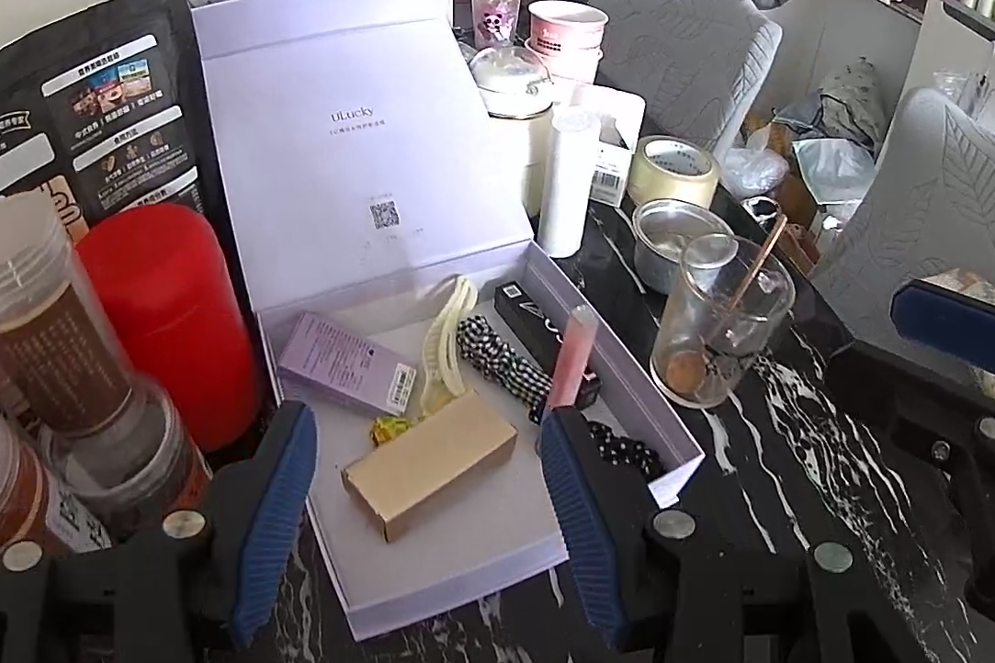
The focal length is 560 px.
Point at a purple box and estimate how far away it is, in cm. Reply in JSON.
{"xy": [345, 366], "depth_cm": 37.7}
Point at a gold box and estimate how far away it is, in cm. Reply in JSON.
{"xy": [463, 436], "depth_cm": 32.8}
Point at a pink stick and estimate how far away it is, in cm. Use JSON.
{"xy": [581, 329], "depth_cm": 27.2}
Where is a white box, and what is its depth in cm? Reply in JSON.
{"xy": [345, 105], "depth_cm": 43.9}
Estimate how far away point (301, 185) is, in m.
0.414
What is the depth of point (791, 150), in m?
1.670
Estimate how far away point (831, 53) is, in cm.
176.7
